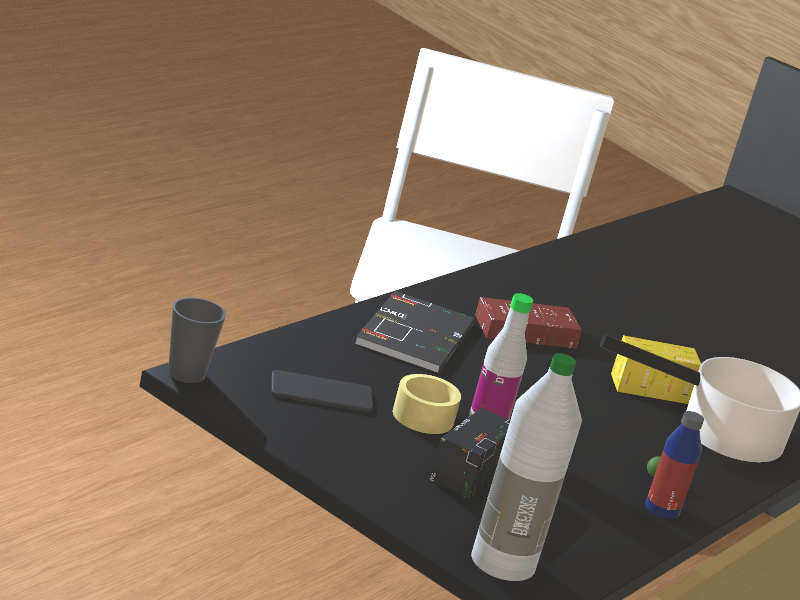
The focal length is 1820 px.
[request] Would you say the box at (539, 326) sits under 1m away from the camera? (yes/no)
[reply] no
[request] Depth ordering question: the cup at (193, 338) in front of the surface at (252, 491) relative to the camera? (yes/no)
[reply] yes
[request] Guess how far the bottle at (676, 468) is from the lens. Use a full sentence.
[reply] Measured from the camera, the bottle at (676, 468) is 2.60m away.
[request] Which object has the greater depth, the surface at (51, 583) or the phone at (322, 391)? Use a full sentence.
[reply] For the surface at (51, 583) versus the phone at (322, 391), the deeper object is the surface at (51, 583).
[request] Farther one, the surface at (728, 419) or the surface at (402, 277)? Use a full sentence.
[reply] Checking the surface at (728, 419) against the surface at (402, 277), the farther from the camera turns out to be the surface at (402, 277).
